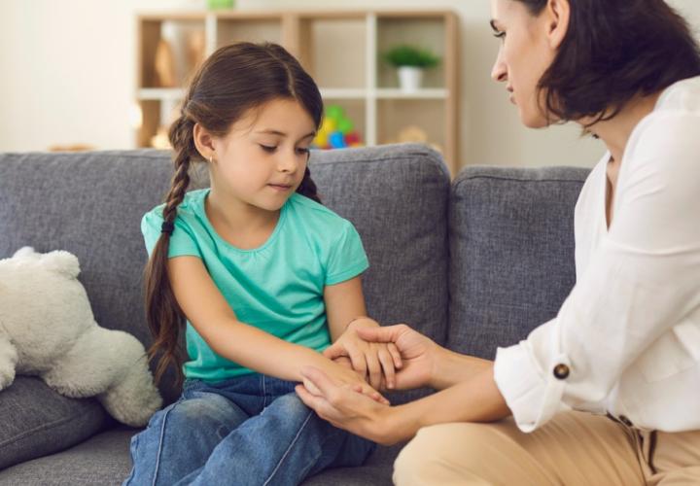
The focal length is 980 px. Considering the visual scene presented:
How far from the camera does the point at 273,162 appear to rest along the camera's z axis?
165 cm

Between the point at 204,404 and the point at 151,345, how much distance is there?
404 millimetres

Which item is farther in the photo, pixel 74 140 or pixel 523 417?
pixel 74 140

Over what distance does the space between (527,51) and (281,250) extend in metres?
0.59

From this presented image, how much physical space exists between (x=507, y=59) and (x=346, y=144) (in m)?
3.41

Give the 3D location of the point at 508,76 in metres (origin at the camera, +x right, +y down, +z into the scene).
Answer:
(0.23, -0.24, 1.39)

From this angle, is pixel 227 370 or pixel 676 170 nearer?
pixel 676 170

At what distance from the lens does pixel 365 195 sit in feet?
6.24

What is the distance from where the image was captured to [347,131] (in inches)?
189

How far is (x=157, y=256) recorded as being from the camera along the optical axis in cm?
166

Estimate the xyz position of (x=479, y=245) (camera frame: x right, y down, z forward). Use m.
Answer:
(0.25, 0.00, 1.88)

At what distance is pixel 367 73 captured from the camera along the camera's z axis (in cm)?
485

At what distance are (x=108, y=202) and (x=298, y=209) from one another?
46 cm

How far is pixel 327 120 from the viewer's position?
15.8 ft

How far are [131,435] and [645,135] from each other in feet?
3.55

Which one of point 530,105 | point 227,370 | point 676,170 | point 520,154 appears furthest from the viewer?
point 520,154

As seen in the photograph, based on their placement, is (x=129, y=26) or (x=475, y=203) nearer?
(x=475, y=203)

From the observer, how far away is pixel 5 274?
5.79ft

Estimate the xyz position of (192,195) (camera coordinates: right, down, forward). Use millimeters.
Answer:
(-291, -87, 1803)

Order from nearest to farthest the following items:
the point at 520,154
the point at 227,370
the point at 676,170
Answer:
the point at 676,170, the point at 227,370, the point at 520,154

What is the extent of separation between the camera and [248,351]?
157cm

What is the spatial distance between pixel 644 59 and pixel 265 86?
652 mm

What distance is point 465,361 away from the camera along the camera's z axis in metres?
1.54
